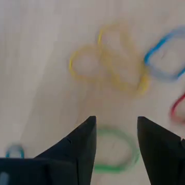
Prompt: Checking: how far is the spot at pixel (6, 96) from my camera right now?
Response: approx. 159 mm

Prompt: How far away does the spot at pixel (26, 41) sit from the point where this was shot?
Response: approx. 156 mm

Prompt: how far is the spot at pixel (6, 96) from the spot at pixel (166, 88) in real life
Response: approx. 158 mm

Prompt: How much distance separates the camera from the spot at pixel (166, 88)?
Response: approx. 171 mm

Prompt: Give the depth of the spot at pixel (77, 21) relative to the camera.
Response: approx. 159 mm

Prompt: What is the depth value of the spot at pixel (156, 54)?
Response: approx. 167 mm

